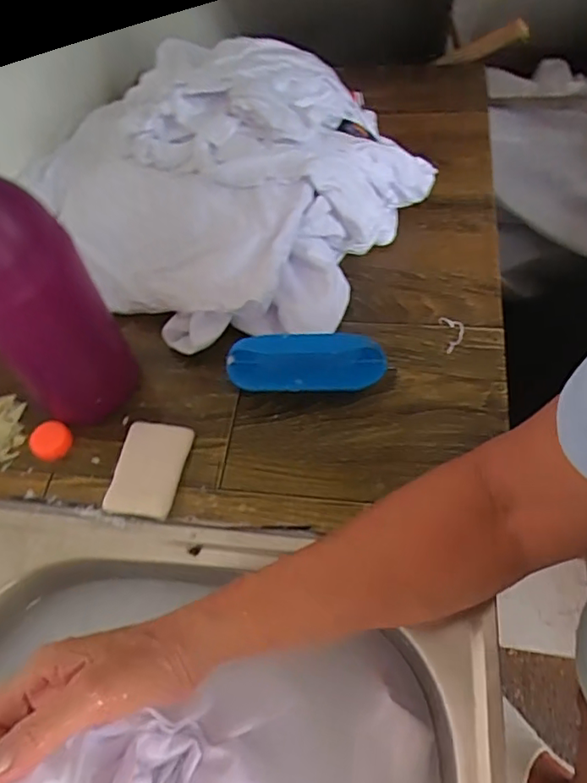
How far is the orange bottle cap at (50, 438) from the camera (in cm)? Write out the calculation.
Opposite edges: (28, 441), (73, 441)
True size ≈ 3.7 cm
Size in pixels = 73 - 28 = 45 px
Focal length ≈ 560 px
Depth = focal length * true size / size in pixels = 560 * 3.7 / 45 = 46.0 cm
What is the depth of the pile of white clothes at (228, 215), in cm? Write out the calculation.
Opposite edges: (342, 81), (112, 313)
True size ≈ 31.6 cm
Size in pixels = sqrt((342 - 112)^2 + (313 - 81)^2) = 327 px
Depth = focal length * true size / size in pixels = 560 * 31.6 / 327 = 54.1 cm
